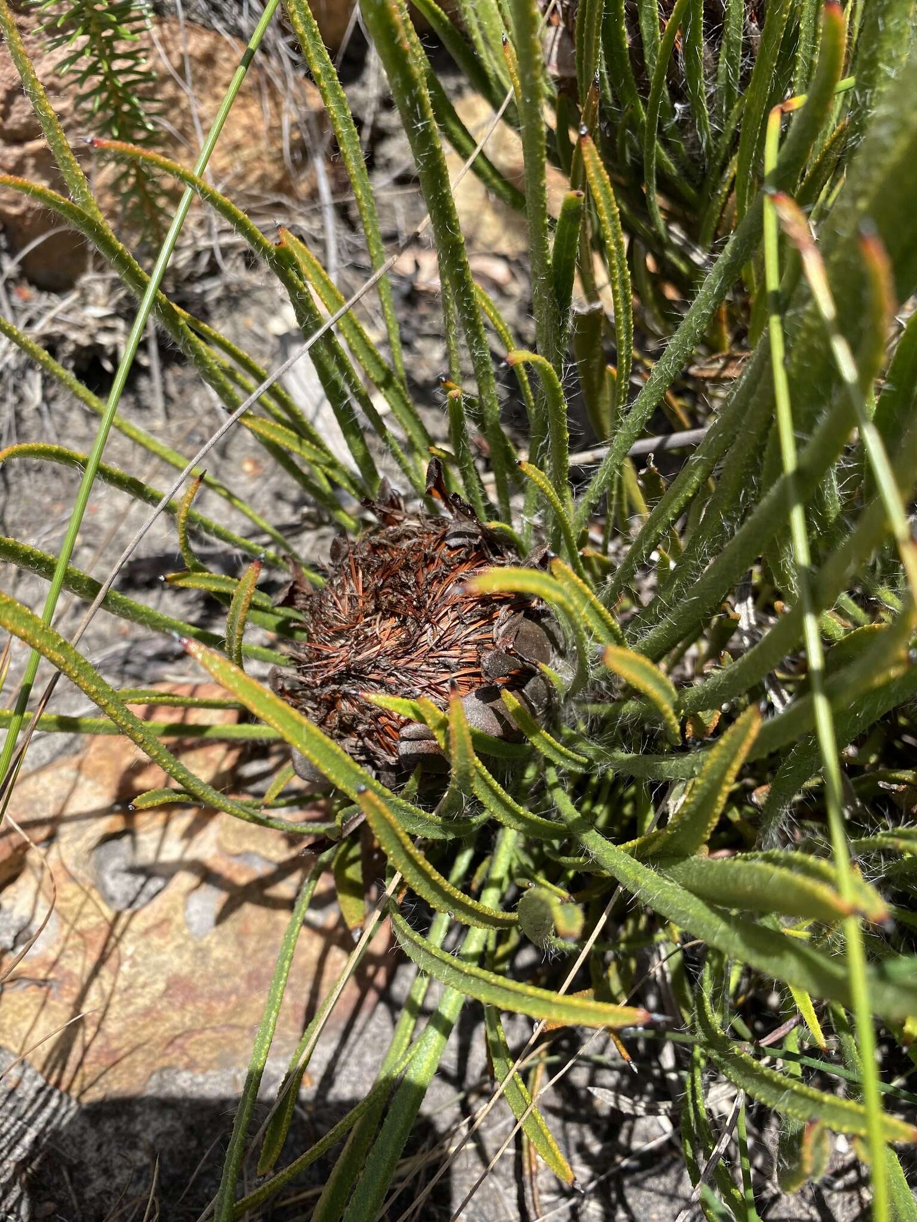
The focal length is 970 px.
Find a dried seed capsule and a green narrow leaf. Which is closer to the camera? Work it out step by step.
Dried seed capsule: at (412, 637), depth ≈ 19.6 cm
Green narrow leaf: at (319, 746), depth ≈ 13.9 cm
Depths: 13.9 < 19.6
Closer: green narrow leaf
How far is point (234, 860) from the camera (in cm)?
25.2
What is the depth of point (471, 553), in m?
0.21
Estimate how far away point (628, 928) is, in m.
0.23
